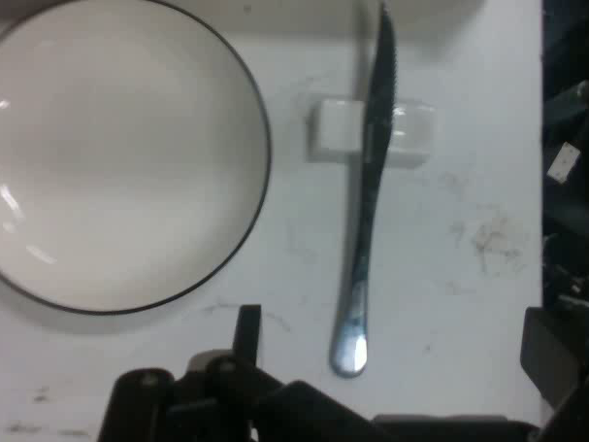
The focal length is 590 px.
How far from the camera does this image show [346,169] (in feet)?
1.200

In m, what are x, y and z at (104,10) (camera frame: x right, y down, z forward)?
(-0.108, -0.120, 0.336)

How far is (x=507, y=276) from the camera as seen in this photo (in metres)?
0.372

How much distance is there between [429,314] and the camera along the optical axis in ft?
1.205

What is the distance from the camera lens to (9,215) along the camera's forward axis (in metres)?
0.341

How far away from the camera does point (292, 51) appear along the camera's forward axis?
366 millimetres

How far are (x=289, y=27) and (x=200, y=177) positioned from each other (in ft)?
0.358

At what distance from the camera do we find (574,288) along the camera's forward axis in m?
0.699

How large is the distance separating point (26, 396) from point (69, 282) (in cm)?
7.2

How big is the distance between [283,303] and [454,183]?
13.1 cm

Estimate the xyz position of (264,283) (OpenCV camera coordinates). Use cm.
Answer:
(-1.8, 3.8, 35.9)

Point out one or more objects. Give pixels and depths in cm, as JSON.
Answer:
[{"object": "plate", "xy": [107, 151], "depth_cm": 35.2}, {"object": "knife", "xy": [369, 192], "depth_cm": 36.2}]

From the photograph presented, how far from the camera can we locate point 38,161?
0.347 m

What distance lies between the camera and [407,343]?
0.365 metres

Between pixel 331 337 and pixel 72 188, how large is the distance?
179 mm
